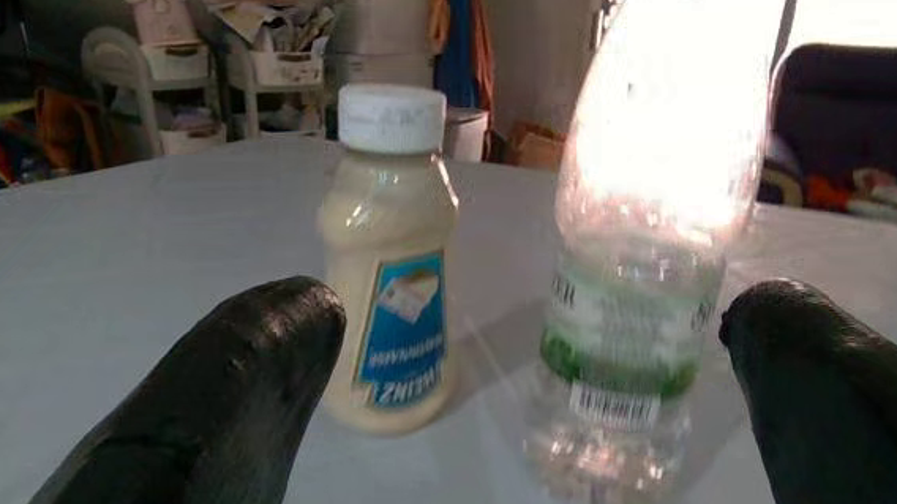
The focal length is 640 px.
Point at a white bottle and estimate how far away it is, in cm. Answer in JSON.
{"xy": [389, 210], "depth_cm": 22.9}
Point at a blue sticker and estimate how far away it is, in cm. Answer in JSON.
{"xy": [403, 348], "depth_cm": 25.3}
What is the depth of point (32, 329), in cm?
33.5
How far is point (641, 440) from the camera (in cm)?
23.5
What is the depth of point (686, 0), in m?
0.187
